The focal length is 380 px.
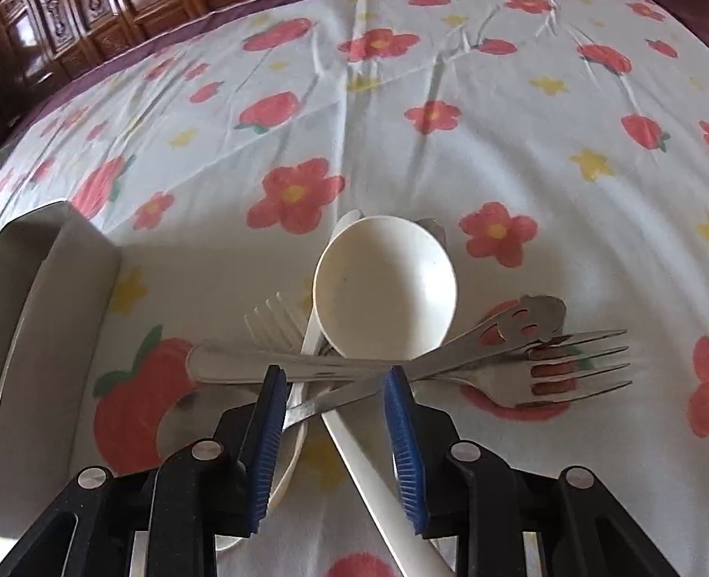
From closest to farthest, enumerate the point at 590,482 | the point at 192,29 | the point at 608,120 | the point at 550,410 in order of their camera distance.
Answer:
the point at 590,482, the point at 550,410, the point at 608,120, the point at 192,29

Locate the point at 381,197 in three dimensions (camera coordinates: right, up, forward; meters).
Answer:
(0.014, 0.046, 0.193)

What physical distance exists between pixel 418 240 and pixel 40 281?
7.47 inches

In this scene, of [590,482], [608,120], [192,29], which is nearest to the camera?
[590,482]

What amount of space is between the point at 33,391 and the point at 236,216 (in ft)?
0.500

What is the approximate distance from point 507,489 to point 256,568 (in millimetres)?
110

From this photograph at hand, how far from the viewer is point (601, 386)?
124 mm

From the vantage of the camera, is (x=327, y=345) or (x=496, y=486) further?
(x=327, y=345)

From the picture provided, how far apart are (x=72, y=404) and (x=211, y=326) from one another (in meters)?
0.100

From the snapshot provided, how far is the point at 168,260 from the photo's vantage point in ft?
0.683

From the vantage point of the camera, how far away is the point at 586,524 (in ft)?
0.176

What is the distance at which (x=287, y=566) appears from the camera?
4.61 inches

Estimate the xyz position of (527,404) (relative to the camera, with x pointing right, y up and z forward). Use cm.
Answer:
(6.5, -4.4, 13.0)

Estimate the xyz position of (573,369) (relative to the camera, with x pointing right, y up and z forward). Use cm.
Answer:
(8.6, -3.2, 13.1)

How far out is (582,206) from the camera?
16.4 centimetres

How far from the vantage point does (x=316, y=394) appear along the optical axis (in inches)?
5.74

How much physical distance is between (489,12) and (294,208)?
291 millimetres

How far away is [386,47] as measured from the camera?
0.276 m

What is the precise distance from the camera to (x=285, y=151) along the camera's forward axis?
23.0 cm

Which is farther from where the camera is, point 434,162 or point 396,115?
point 396,115

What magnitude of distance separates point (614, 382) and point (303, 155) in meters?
0.205

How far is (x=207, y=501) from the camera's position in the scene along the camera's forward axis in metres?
0.064

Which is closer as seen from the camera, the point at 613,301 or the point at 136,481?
the point at 136,481
